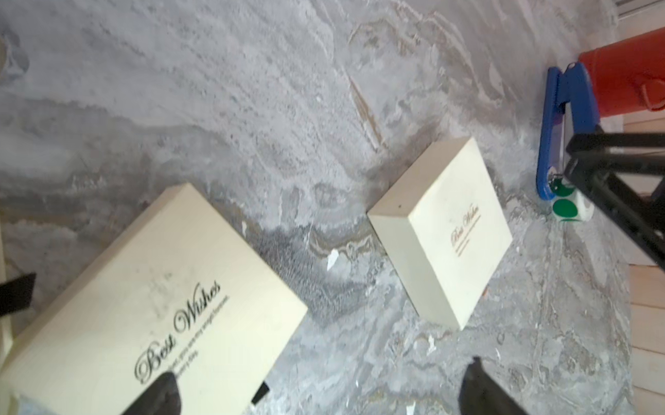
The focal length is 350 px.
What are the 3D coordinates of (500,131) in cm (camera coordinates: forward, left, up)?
(34.6, -16.5, 7.1)

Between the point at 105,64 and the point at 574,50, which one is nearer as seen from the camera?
the point at 105,64

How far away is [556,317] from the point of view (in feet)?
1.35

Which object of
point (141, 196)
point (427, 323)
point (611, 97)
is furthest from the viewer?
point (611, 97)

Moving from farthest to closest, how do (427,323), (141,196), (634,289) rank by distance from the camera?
(634,289)
(427,323)
(141,196)

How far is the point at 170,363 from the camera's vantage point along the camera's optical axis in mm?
128

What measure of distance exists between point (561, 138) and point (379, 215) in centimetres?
31.1

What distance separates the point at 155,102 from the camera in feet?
0.51

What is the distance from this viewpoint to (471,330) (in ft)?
1.01

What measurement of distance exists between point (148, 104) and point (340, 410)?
19.7cm

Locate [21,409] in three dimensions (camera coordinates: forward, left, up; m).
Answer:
(0.130, 0.117, -0.071)

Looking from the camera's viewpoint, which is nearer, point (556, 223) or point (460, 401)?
point (460, 401)

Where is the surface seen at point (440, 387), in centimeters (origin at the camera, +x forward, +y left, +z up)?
(28.2, -8.3, -13.1)

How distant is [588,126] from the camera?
0.37m

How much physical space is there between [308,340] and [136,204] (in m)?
0.12

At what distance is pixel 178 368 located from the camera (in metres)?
0.13

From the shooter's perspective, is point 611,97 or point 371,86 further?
point 611,97

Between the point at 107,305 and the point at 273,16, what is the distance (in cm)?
16.0

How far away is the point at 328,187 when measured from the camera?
0.22m

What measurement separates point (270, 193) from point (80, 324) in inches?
4.05

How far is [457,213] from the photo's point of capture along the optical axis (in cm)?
24.0

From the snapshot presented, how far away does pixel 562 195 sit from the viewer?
39.9 centimetres

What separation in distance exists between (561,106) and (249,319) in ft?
1.40
